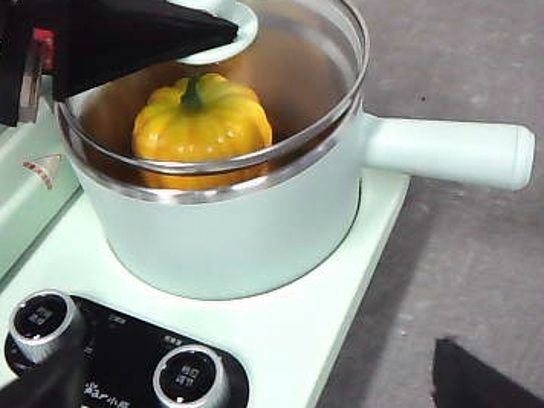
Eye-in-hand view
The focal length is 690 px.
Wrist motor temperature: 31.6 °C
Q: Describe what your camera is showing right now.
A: A shiny yellow pumpkin sits inside a pale green pot with a glass lid over it, on a pale green cooker with two knobs, while my dark gripper holds the lid's knob.
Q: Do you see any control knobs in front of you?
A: Yes, there are two round knobs on a black panel.
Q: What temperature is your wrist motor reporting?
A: 31.6 °C
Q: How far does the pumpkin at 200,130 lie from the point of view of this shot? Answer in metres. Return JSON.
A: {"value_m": 0.377}
